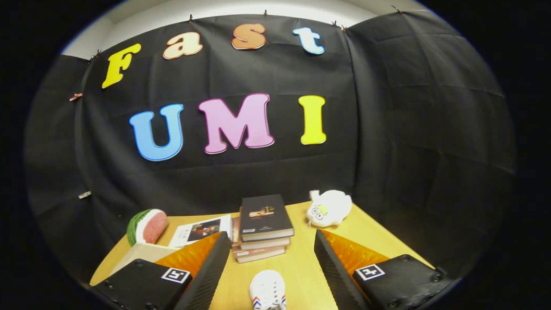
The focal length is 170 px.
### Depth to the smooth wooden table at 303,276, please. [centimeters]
Close to 35.4 cm.

